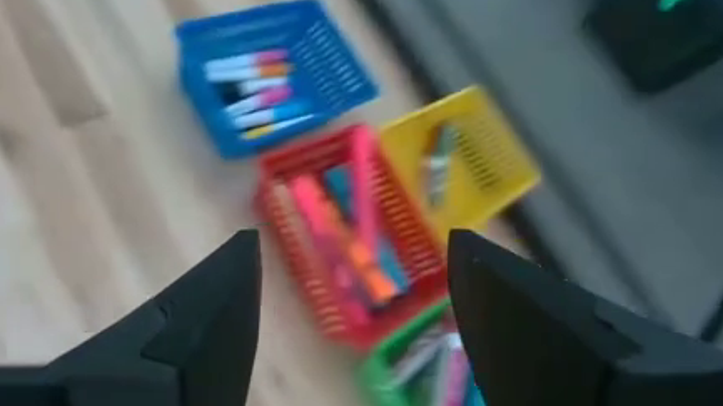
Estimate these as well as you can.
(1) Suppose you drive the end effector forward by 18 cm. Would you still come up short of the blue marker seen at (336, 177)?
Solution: Yes.
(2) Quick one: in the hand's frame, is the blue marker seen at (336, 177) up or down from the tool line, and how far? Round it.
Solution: 13 cm down.
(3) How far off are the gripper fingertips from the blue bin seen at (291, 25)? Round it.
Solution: 43 cm.
